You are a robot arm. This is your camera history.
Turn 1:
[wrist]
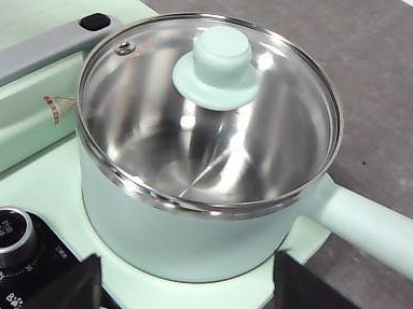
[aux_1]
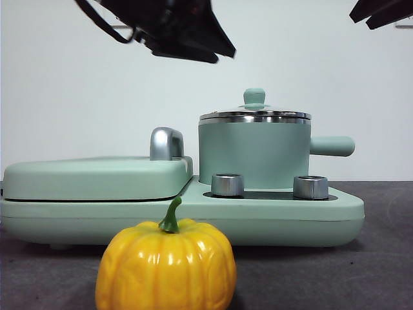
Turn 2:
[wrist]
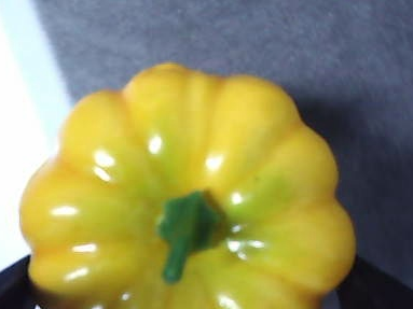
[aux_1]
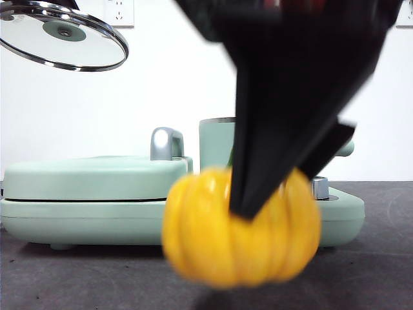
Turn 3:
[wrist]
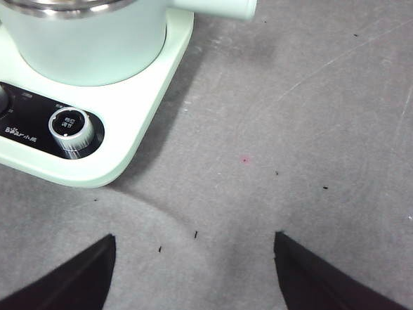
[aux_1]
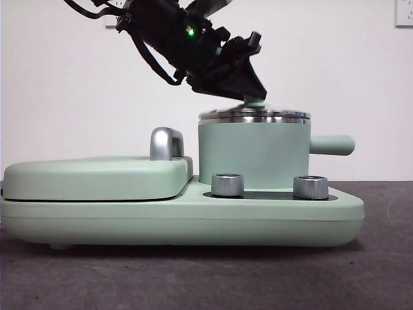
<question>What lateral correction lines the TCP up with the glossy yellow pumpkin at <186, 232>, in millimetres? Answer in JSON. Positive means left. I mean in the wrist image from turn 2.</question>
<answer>{"left_mm": 1}</answer>
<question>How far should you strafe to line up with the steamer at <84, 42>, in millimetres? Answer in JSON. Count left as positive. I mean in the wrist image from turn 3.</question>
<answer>{"left_mm": 90}</answer>
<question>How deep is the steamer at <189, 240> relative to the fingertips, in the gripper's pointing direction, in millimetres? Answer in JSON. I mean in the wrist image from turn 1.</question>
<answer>{"estimate_mm": 126}</answer>
